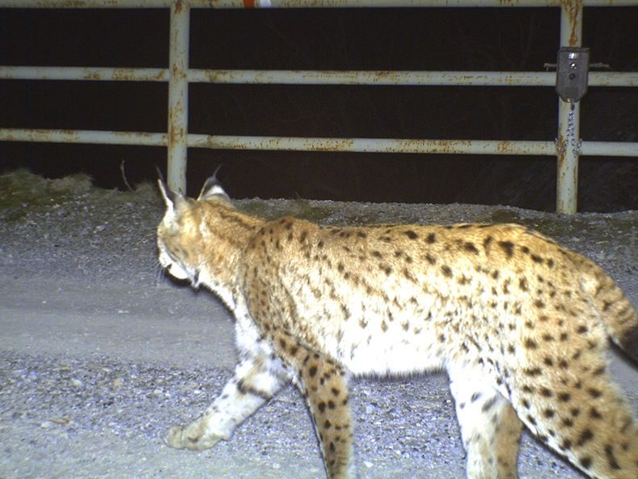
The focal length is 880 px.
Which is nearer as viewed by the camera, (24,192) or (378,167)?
(24,192)

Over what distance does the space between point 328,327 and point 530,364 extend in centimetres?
90

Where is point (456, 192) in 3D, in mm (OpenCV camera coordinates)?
(2371, -816, 15205)

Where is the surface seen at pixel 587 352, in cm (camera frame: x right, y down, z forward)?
(94, 39, 308)

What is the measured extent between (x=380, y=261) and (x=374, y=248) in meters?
0.08

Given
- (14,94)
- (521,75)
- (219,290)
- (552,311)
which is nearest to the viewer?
(552,311)

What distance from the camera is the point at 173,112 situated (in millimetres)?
7939

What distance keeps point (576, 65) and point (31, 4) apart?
4.92 metres

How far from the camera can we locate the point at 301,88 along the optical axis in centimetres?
1510

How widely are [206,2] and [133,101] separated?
9.30 metres

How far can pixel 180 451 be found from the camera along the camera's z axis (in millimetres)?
3725

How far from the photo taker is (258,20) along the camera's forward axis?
14935mm

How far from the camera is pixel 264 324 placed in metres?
3.71

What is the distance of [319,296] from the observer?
369 centimetres

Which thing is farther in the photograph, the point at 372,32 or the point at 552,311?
the point at 372,32

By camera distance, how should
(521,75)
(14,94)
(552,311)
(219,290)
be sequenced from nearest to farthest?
1. (552,311)
2. (219,290)
3. (521,75)
4. (14,94)

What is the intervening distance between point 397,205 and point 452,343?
4604 millimetres

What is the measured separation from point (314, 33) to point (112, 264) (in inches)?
368

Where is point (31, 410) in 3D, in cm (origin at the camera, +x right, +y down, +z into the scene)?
(-129, 76, 399)

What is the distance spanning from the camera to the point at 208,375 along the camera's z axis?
177 inches

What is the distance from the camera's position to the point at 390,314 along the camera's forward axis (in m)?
3.53

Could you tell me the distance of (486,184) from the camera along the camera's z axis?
586 inches
